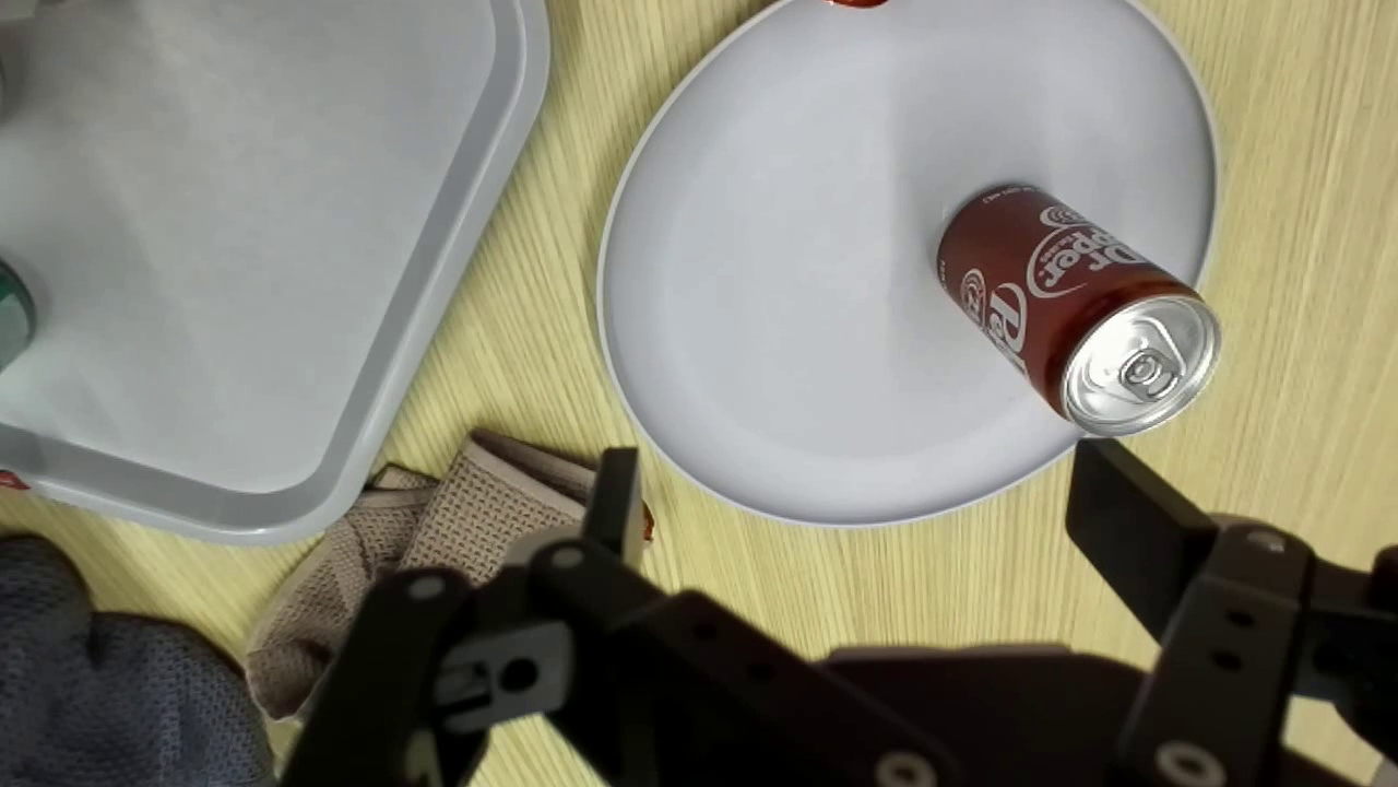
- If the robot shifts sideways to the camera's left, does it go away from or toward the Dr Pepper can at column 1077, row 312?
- away from
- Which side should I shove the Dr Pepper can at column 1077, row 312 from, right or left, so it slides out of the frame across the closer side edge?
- left
